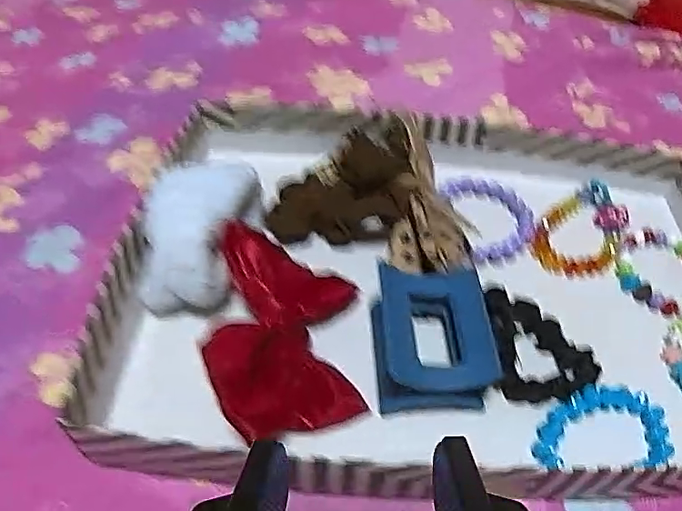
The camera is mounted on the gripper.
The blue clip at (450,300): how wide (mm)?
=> 51
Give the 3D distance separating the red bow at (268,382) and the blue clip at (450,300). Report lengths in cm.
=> 9.0
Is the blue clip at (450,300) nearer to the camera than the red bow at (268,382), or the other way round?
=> red bow
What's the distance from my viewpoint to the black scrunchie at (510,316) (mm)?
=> 257
